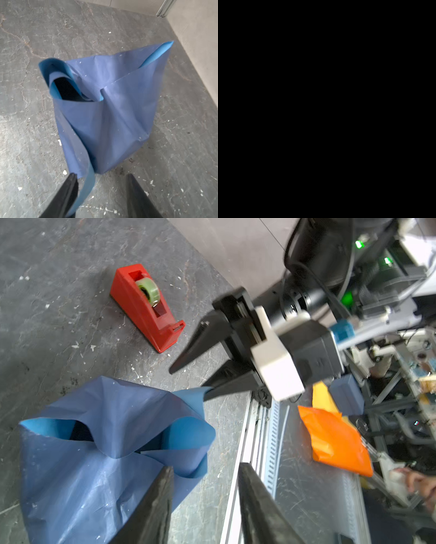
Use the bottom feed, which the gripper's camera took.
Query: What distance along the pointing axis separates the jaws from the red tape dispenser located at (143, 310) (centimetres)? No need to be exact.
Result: That'd be 30 cm.
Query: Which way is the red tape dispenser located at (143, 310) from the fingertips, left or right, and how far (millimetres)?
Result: 118 mm left or so.
